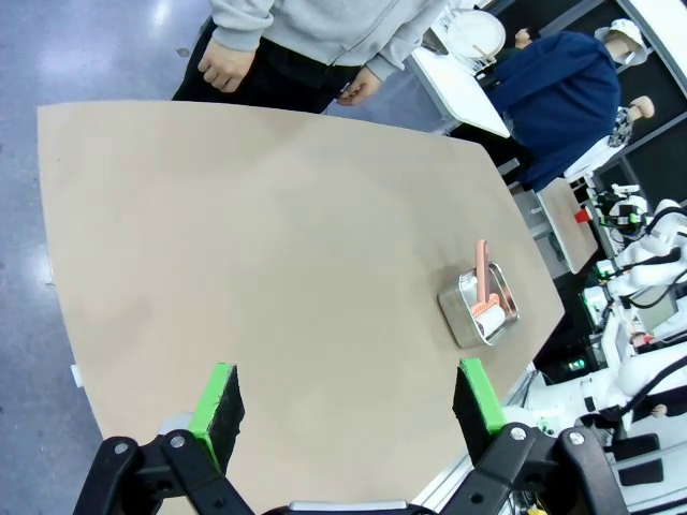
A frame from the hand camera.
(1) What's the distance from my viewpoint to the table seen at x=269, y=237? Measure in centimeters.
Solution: 46.6cm
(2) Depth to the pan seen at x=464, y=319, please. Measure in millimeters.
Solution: 596mm
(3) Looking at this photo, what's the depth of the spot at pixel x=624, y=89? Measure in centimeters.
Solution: 330.6cm
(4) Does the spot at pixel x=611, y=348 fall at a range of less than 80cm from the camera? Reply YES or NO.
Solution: NO
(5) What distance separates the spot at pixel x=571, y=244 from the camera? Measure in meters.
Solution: 2.001m
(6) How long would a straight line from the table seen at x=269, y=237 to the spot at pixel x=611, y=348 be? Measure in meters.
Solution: 2.107m
